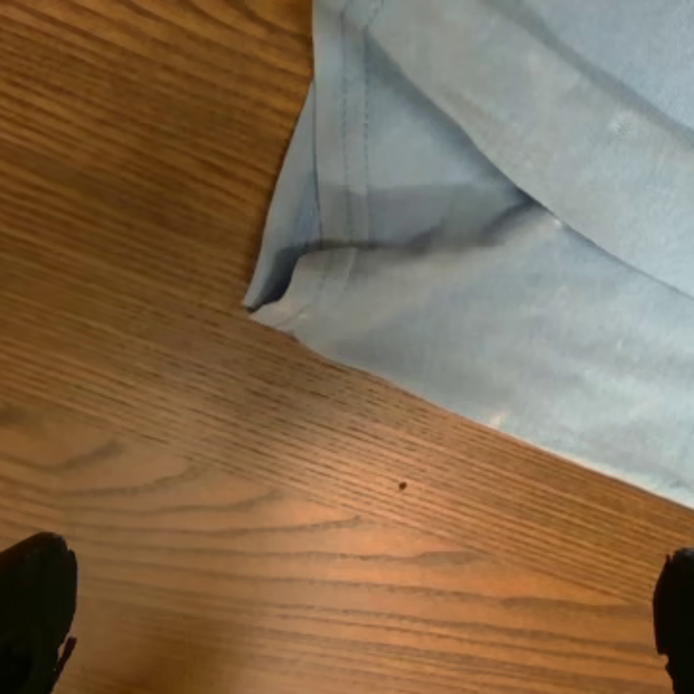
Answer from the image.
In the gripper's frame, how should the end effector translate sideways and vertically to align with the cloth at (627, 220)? right by 79 millimeters, up by 23 millimeters
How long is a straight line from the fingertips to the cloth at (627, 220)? 144 millimeters
